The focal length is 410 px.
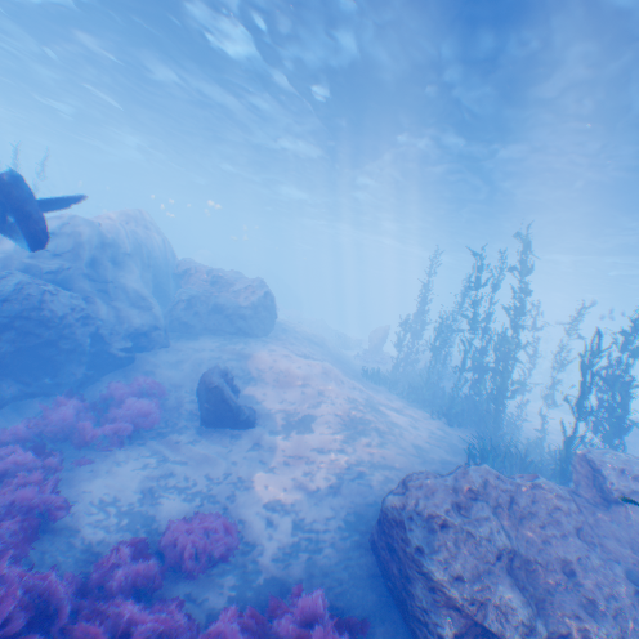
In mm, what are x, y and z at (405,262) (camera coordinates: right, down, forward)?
(13303, -9058, 62670)

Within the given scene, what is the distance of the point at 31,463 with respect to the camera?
30.7ft

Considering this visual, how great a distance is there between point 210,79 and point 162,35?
10.4 ft

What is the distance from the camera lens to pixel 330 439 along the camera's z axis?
1219 cm

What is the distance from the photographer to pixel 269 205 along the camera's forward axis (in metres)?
48.1

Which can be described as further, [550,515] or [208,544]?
[208,544]

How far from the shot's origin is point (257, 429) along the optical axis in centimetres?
1265

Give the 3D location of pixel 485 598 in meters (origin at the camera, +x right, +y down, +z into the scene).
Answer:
(2.52, 4.19, 6.50)

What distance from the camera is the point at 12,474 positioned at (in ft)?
29.9

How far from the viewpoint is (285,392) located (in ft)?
47.8

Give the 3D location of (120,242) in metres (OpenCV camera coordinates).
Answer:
(-8.37, -3.31, 17.50)

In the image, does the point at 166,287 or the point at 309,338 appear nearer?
the point at 166,287

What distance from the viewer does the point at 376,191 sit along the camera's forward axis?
3117 centimetres

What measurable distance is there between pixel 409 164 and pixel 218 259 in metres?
38.7

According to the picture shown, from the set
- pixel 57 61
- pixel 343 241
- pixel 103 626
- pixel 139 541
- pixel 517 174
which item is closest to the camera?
pixel 103 626

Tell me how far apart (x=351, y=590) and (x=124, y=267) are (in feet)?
48.3

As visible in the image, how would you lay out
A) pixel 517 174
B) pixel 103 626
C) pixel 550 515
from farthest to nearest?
pixel 517 174
pixel 550 515
pixel 103 626

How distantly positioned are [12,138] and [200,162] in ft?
103

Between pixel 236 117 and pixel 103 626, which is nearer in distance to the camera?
pixel 103 626

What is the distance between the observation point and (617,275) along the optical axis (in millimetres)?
35912

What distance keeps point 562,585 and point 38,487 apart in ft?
31.1

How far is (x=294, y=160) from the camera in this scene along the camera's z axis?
29.3 meters

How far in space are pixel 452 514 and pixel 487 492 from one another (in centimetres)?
110
